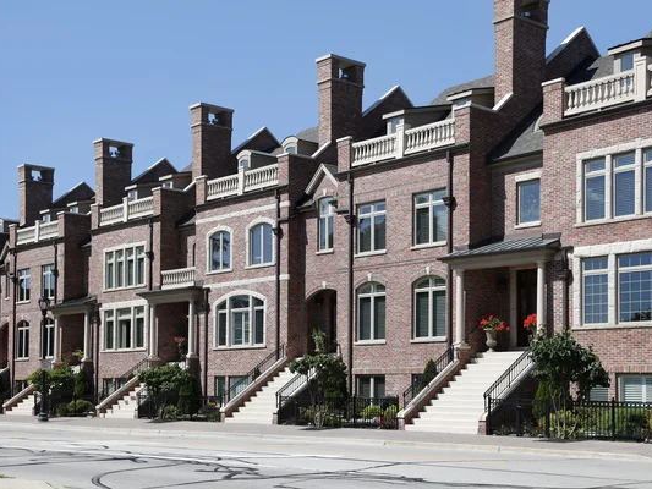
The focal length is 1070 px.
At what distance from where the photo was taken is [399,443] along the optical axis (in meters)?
27.0

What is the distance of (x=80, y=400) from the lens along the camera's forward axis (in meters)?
49.7

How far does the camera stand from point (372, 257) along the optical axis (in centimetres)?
3820

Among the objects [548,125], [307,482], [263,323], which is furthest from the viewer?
[263,323]

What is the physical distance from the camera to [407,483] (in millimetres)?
16469

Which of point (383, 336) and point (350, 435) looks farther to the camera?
point (383, 336)

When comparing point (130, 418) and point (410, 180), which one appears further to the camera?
point (130, 418)

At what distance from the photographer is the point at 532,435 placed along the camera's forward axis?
91.5 feet

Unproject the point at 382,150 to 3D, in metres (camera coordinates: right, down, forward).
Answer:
(2.01, -3.34, 38.07)

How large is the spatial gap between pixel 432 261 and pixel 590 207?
6.60 m

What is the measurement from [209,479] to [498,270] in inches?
761

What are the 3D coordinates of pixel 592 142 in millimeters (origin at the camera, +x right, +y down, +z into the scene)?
(7714, -2955, 30823)

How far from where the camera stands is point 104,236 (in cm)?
5334

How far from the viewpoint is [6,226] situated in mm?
66014

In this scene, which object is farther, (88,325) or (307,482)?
(88,325)

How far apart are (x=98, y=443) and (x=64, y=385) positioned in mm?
22378

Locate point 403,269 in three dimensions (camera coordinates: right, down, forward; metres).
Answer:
(2.67, 0.87, 37.00)

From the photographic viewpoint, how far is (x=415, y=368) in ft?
118

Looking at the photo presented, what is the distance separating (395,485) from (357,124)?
3020 cm

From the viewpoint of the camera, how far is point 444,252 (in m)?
35.5

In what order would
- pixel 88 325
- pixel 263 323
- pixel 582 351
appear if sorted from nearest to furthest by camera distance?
pixel 582 351 < pixel 263 323 < pixel 88 325

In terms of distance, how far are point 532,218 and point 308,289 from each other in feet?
35.9

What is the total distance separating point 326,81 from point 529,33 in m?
10.0
